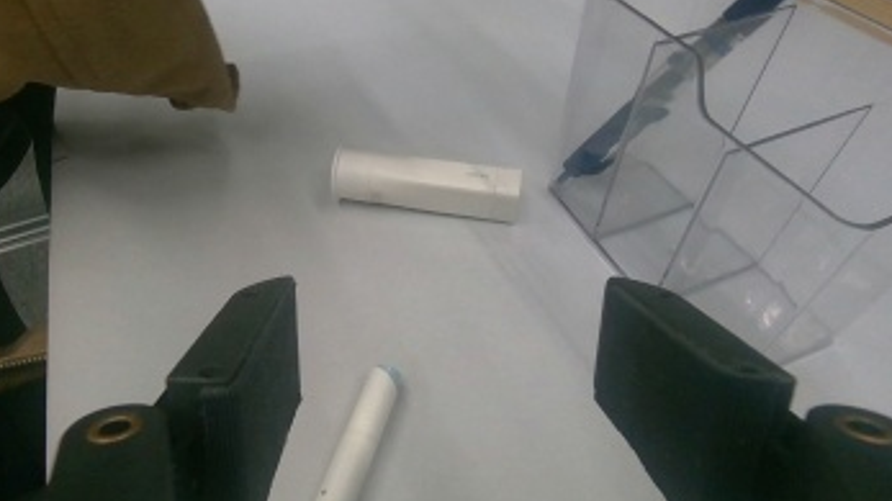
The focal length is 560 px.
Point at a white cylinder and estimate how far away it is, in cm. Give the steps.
Position in the image: (446, 186)
Edge pixels: (332, 171), (518, 197)
Apparent size = sqrt((518 - 332)**2 + (197 - 171)**2) = 188 px
Physical size ~ 8.7 cm
Distance from the camera = focal length * physical size / apparent size = 560 * 8.7 / 188 = 25.9 cm
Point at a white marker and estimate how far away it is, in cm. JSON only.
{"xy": [348, 468], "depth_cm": 18.6}
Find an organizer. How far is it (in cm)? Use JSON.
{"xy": [754, 206], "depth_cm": 16.7}
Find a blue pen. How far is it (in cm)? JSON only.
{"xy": [589, 160], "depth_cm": 23.8}
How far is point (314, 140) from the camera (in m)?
0.317
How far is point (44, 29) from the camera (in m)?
0.225
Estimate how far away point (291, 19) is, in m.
0.408
